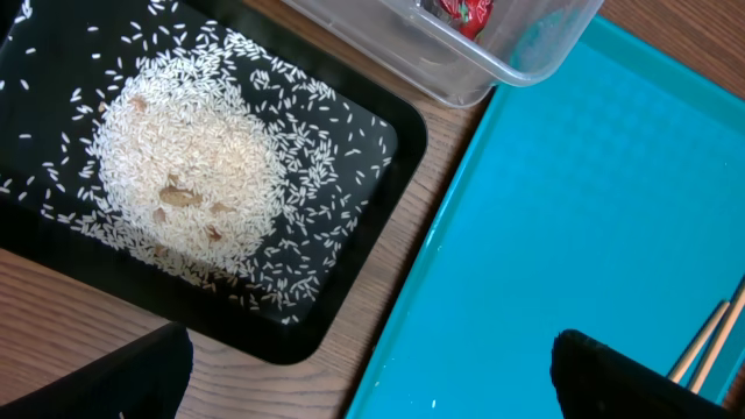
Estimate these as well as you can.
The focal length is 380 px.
Moving the teal tray at column 586, row 240 toward the small brown food scrap at column 177, row 197: is that a move to the left or to the right in this view?
left
left or right: which way must the black tray at column 35, row 238 be moved to line up with the gripper?
right
Advancing 0.23 m: do the gripper fingertips pass the black tray at column 35, row 238? Yes or no?
yes
